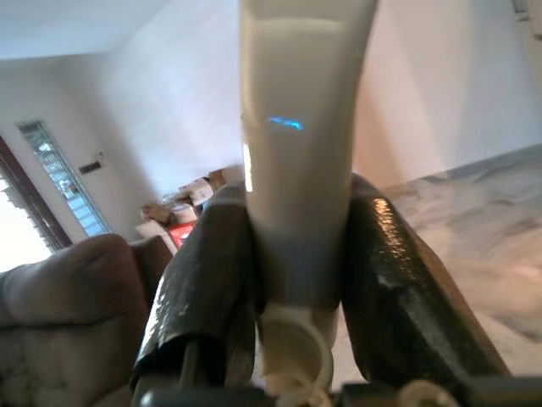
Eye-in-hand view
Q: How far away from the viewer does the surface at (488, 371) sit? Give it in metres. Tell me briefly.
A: In this image, the depth of the surface at (488, 371) is roughly 0.077 m.
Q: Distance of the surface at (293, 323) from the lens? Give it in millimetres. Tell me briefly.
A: The distance between the lens and the surface at (293, 323) is 74 mm.
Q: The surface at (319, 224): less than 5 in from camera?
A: Yes
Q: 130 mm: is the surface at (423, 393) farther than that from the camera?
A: No
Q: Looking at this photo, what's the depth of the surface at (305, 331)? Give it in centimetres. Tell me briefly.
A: The camera is separated from the surface at (305, 331) by 7.4 cm.
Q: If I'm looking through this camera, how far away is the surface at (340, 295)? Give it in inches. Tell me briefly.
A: In camera coordinates, the surface at (340, 295) has a depth of 3.0 in.
